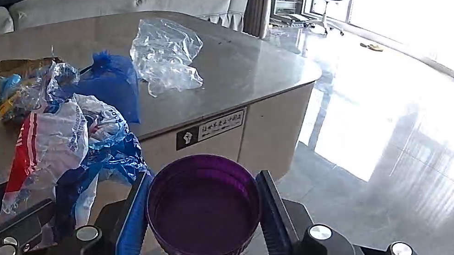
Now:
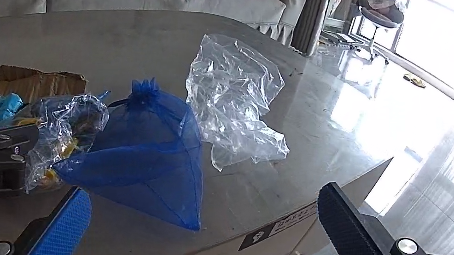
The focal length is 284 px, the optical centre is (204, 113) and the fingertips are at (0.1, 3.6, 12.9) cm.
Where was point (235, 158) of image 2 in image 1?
[165, 88]
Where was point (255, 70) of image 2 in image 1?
[178, 36]
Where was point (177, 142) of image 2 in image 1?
[123, 81]
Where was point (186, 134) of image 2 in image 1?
[129, 77]
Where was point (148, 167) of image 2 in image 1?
[104, 93]
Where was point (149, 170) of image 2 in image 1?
[105, 95]
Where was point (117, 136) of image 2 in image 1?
[86, 83]
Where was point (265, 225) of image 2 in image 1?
[189, 126]
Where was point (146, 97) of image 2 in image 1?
[103, 62]
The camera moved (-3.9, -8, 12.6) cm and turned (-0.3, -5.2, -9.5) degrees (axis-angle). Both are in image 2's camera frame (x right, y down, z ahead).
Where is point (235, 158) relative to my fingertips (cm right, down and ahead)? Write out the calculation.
In image 1: (165, 88)
Lens distortion: small
Without the rotation = (165, 88) rotated by (0.3, 5.2, 9.5) degrees = (196, 83)
Parallax in y = 83 - 158 = -75 px
Pixels from centre = 83 - 113 = -30 px
Depth = (focal length · move down - pixels from centre · move ahead) / parallax = (284 · (-8) - (-30) · 12.6) / (-75) = (-2272 - (-378)) / (-75) = -1894 / (-75) = 25.3 cm
Right of the camera = (x - centre x) · depth / focal length = (235 - 204) · 25.3 / 284 = 2.8 cm
Down from the camera = (y - centre y) · depth / focal length = (158 - 113) · 25.3 / 284 = 4.0 cm
Offset = (right, down, depth) - fingertips = (2.8, 4.0, 25.3) - (0.1, 3.6, 12.9) = (2.7, 0.4, 12.4) cm
Would closing now pinch that exact spot? no
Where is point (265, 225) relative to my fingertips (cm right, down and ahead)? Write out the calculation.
In image 1: (189, 126)
Lens distortion: too large to triangulate
Depth ≈ 20.9 cm
Right of the camera ≈ 4.8 cm
Down from the camera ≈ 9.0 cm
Offset = (right, down, depth) - fingertips = (4.8, 9.0, 20.9) - (0.1, 3.6, 12.9) = (4.7, 5.4, 8.0) cm
Would closing now pinch that exact spot? no
